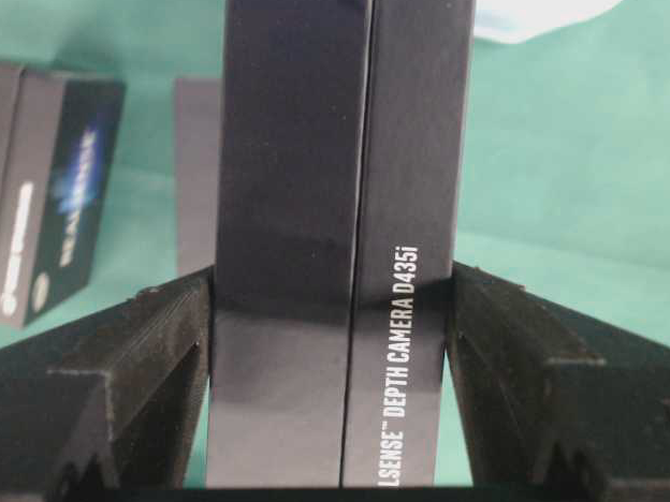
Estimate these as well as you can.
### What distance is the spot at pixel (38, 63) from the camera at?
44.7 centimetres.

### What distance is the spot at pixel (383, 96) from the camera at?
13.2 centimetres.

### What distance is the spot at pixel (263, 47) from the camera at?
13.0 centimetres.

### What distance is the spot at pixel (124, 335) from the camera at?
10.6 centimetres.

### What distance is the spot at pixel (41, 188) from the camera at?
37.4 centimetres.

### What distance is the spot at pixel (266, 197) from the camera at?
13.5 centimetres.

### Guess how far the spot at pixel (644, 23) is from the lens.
41.6 centimetres.

